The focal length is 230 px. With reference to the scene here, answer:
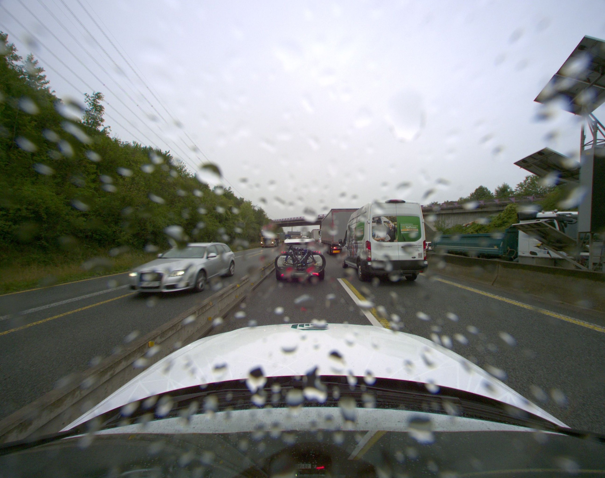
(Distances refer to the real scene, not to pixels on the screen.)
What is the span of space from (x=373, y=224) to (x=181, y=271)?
6347 millimetres

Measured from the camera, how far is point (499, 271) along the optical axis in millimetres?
7218

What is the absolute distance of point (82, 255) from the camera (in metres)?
12.8

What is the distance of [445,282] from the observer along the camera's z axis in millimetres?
7772

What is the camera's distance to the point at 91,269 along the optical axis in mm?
10463

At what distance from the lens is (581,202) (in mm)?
5704

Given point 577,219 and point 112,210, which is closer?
point 577,219

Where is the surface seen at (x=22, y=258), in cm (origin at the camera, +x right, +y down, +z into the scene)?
(-1294, 93, 1032)

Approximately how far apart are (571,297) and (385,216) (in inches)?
178

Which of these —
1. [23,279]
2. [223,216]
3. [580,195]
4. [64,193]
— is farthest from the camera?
[223,216]

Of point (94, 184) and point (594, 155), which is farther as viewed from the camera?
point (94, 184)

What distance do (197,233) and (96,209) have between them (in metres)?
11.9

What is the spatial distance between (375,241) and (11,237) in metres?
15.3

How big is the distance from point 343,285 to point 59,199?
15233 mm

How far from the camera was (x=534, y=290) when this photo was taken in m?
5.94

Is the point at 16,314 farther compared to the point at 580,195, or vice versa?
the point at 580,195

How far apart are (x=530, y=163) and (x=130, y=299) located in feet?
41.7

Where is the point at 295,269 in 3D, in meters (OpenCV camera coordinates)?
(-0.36, 1.00, 7.28)

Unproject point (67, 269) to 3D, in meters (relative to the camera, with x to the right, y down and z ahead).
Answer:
(-10.16, 1.35, 9.59)

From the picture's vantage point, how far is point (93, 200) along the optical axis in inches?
578

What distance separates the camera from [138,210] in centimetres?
1939

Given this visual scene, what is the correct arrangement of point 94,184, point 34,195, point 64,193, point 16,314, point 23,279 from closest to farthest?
point 16,314, point 23,279, point 34,195, point 64,193, point 94,184

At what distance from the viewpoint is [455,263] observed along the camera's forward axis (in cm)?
935
